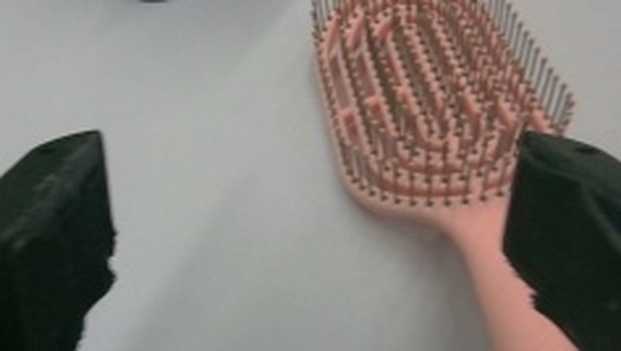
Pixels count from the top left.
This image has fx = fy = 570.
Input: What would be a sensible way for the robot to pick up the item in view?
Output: Grip it by its smooth handle rather than by the bristles.
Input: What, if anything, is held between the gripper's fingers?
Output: The gripper's fingers are open and don't appear to be holding anything.
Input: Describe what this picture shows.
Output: A pink hairbrush with an open, vented head lies on a pale surface, with dark gripper fingers at the left and right edges.
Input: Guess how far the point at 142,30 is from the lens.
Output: The point at 142,30 lies at roughly 28.1 cm from the camera.
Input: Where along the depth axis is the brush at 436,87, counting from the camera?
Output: The distance from the camera to the brush at 436,87 comes out to 21.5 cm.
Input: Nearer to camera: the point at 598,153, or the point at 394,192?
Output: Looking at the point at 598,153 and the point at 394,192, the camera sits closer to the point at 598,153.
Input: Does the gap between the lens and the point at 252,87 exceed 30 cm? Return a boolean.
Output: false
